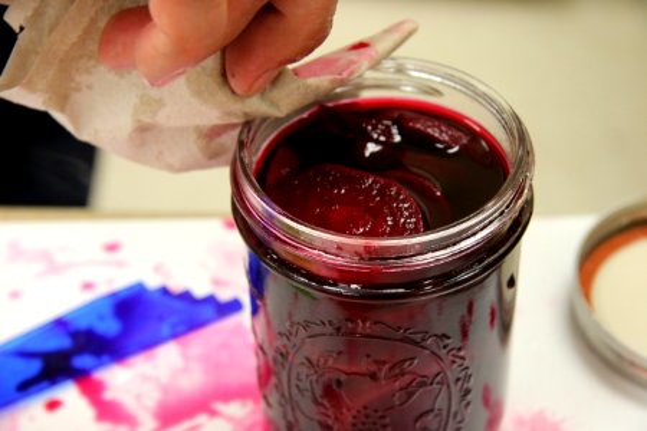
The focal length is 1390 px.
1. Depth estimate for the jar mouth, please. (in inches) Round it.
~14 inches
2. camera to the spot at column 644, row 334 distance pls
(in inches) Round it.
~18 inches
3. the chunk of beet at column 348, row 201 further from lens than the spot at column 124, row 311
no
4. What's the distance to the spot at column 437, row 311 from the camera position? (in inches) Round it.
~15 inches
